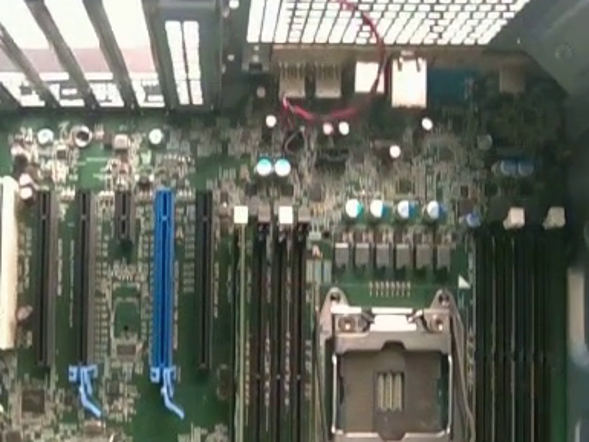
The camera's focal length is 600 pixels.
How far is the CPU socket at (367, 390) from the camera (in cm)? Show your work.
Actual span ≈ 7.1 cm
Edge pixels: (317, 390), (453, 390)
Apparent span = 453 - 317 = 136 px
Depth = focal length × actual span / apparent span = 600 × 7.1 / 136 = 31.3 cm
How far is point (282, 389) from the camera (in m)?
0.309
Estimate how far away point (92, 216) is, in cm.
30.8
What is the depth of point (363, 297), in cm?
31.2
